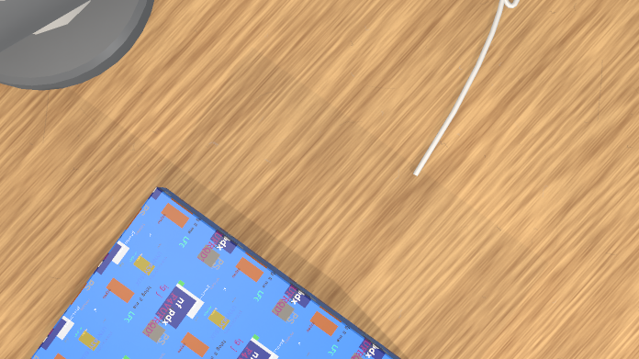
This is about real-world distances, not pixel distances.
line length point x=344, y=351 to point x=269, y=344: 0.042 metres
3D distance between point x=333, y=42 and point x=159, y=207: 0.152 metres
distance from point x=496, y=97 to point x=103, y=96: 0.240 metres
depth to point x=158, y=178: 0.621 metres
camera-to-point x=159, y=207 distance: 0.565 metres
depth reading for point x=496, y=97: 0.633 metres
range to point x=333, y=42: 0.628 metres
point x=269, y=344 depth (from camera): 0.567 metres
